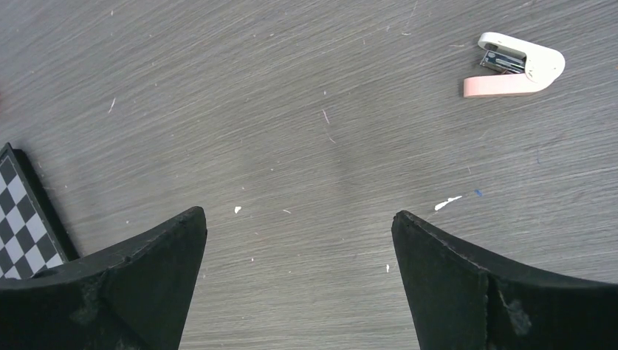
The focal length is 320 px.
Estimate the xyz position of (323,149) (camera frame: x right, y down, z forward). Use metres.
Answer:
(0.016, -0.027, 0.344)

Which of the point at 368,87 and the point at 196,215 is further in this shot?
the point at 368,87

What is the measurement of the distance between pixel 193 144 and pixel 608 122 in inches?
16.28

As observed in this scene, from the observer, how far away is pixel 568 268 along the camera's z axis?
0.910 ft

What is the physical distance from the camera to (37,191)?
0.485 metres

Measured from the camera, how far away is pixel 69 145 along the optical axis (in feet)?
1.559

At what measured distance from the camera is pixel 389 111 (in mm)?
319

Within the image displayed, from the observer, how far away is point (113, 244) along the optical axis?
18.09 inches

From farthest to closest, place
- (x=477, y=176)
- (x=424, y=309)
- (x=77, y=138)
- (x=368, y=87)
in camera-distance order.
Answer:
(x=77, y=138) > (x=368, y=87) > (x=477, y=176) > (x=424, y=309)

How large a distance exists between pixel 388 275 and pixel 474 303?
0.865 ft

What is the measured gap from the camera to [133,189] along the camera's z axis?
43.9cm

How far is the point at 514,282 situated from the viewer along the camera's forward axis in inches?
2.60

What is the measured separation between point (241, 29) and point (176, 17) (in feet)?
0.320

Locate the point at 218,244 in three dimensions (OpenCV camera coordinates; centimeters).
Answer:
(-11.3, 8.8, 39.8)

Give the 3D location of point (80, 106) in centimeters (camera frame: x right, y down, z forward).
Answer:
(-33.6, -10.0, 46.1)

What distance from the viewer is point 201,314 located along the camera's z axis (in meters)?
0.414

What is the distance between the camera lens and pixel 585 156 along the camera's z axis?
26.8 cm

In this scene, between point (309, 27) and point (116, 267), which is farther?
point (309, 27)

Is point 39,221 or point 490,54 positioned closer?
point 490,54

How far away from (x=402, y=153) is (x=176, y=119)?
0.917ft

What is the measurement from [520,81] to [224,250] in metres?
0.352

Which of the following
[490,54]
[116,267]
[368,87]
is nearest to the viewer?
[116,267]

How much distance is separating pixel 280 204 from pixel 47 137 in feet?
1.335
